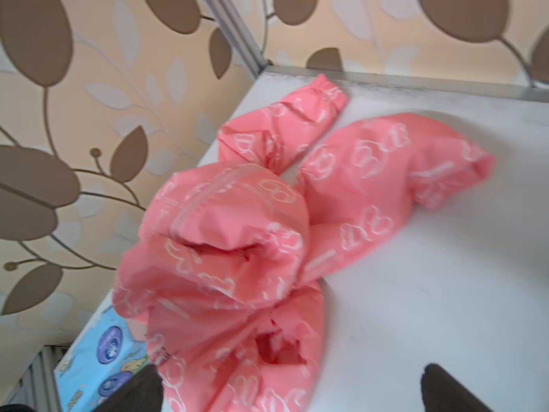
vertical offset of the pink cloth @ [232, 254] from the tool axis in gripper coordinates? It's 5.6 cm down.
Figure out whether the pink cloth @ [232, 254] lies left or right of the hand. Left for the pink cloth @ [232, 254].
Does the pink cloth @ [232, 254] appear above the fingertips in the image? Yes.
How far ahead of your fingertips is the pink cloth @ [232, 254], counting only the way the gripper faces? Something like 17.1 cm.
